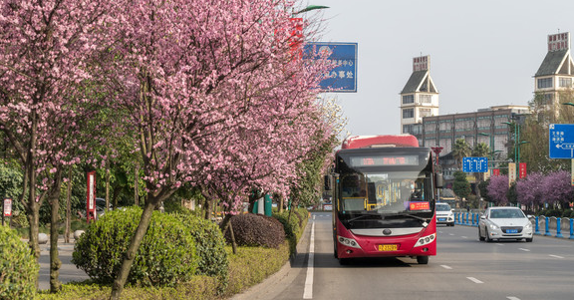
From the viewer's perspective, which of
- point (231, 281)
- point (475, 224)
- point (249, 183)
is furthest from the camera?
point (475, 224)

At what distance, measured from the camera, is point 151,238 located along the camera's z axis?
11265mm

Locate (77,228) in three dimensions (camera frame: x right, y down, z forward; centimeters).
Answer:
(-1026, 385, 4211)

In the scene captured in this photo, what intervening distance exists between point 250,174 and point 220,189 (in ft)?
3.83

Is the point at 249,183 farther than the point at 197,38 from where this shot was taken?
Yes

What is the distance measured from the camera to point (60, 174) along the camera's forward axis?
36.8ft

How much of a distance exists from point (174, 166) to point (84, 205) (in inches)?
1549

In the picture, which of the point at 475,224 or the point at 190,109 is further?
the point at 475,224

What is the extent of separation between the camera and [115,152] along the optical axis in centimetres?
1203

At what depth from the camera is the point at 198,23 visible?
10.8m

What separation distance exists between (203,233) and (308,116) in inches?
434

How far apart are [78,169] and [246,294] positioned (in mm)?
25320

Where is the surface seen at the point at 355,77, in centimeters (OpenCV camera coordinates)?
(277, -296, 3480)

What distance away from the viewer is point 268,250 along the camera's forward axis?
2019 cm

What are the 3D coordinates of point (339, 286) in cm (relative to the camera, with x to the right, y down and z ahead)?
(107, 278, 1740)

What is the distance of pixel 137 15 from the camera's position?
10747mm

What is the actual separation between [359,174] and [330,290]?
265 inches

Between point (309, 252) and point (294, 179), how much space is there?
8.31 m

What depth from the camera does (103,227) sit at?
1133 cm

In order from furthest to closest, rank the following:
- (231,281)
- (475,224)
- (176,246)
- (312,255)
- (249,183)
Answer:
(475,224) → (312,255) → (249,183) → (231,281) → (176,246)

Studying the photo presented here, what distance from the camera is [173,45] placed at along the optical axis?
10.9 m

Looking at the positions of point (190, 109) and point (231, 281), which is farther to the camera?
point (231, 281)

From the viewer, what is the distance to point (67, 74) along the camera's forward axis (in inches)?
388
